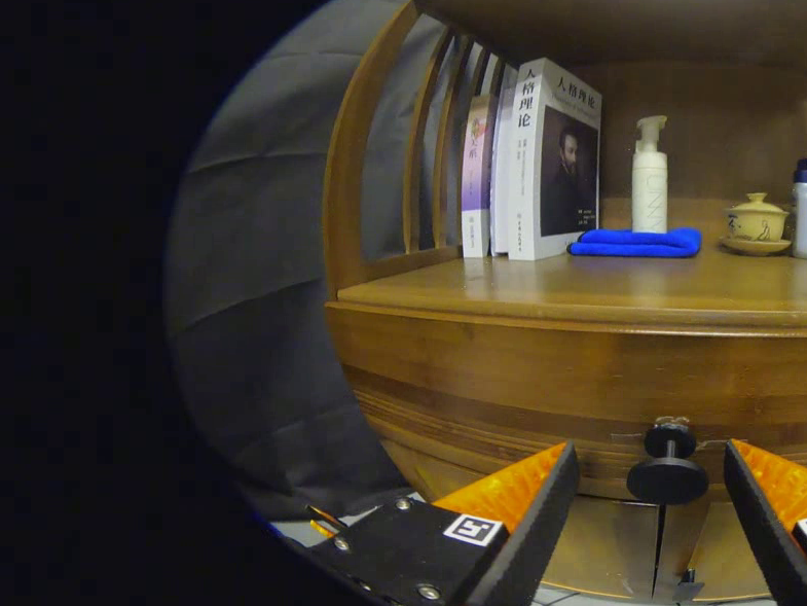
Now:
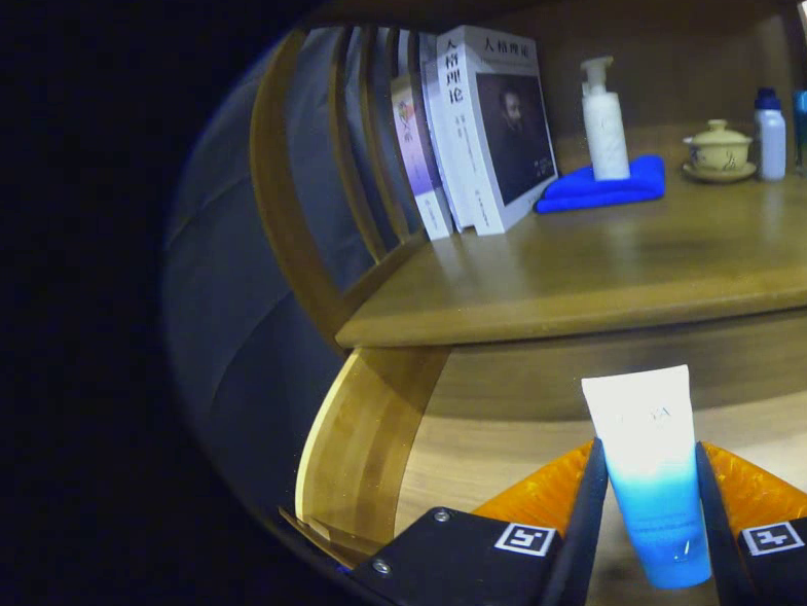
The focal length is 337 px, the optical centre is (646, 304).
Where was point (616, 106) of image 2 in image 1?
[663, 166]
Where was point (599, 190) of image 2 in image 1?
[634, 241]
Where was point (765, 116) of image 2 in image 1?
[802, 189]
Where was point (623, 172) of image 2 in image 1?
[660, 229]
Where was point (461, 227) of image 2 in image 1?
[495, 251]
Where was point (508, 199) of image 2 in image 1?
[546, 231]
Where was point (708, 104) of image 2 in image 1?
[750, 182]
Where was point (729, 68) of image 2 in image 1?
[774, 148]
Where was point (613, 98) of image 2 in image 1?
[662, 158]
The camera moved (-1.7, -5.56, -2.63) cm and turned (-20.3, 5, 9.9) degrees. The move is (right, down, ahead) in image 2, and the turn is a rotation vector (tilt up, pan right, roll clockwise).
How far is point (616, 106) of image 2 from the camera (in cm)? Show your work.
Same point in image 1: (663, 166)
Lens distortion: too large to triangulate
Depth ≈ 31.5 cm
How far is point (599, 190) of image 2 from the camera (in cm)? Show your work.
Same point in image 1: (634, 241)
Lens distortion: too large to triangulate
Depth ≈ 33.3 cm
